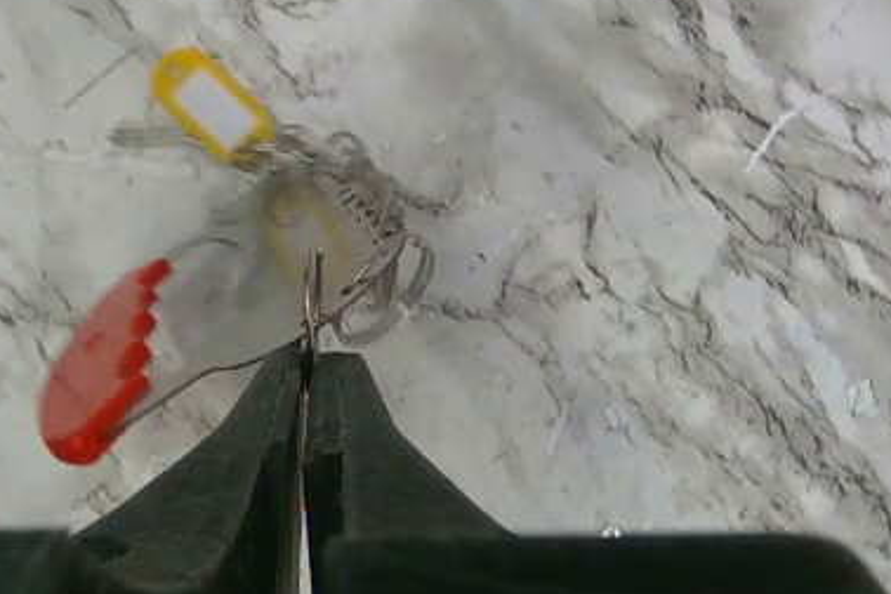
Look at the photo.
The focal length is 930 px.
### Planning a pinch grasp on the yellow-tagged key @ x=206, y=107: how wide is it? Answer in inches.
About 0.9 inches across.

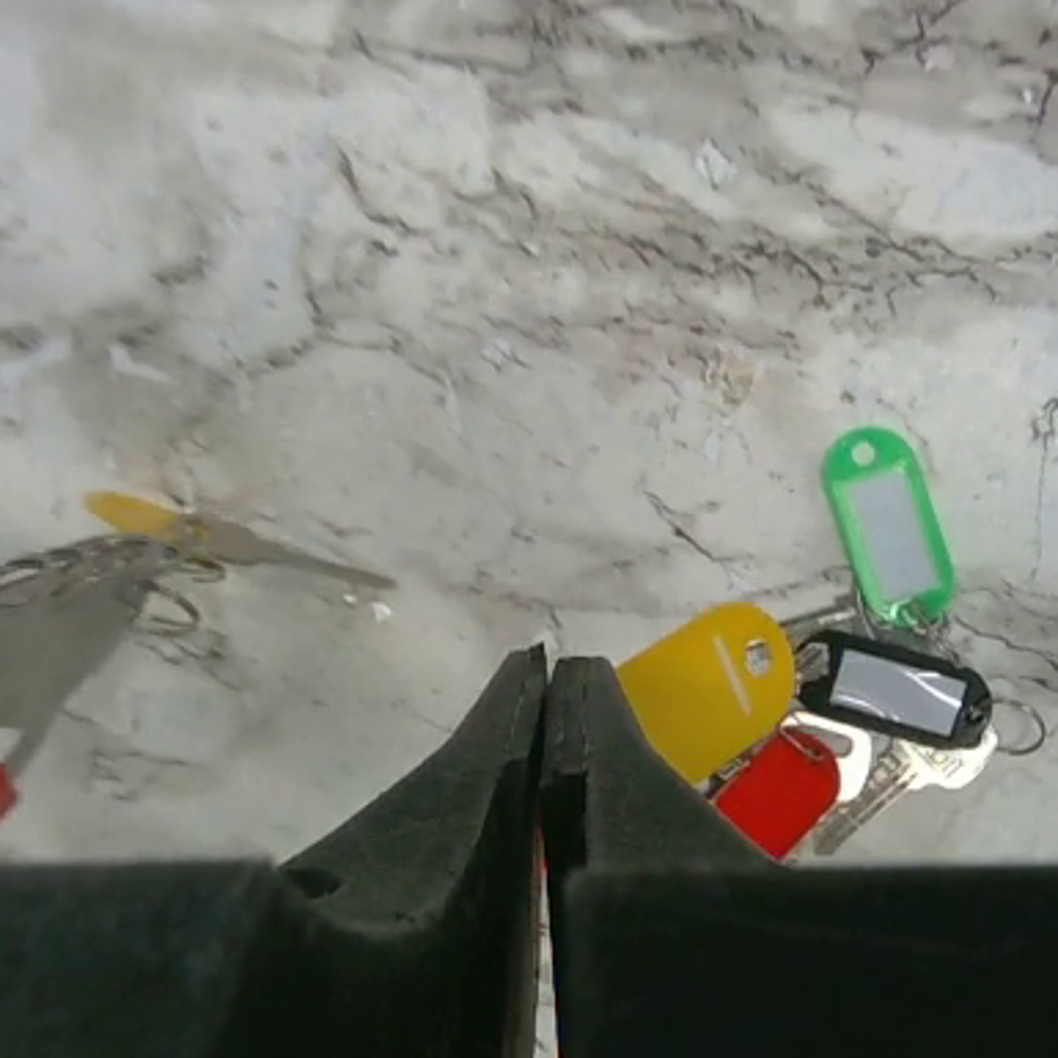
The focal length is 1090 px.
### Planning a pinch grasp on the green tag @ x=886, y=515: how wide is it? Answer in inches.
About 0.9 inches across.

